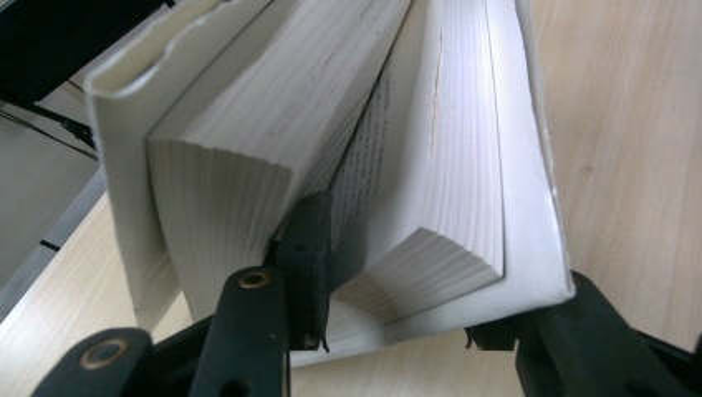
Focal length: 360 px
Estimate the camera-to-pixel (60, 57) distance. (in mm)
779 millimetres.
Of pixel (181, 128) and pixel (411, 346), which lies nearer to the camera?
Pixel (181, 128).
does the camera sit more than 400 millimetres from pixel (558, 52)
No.
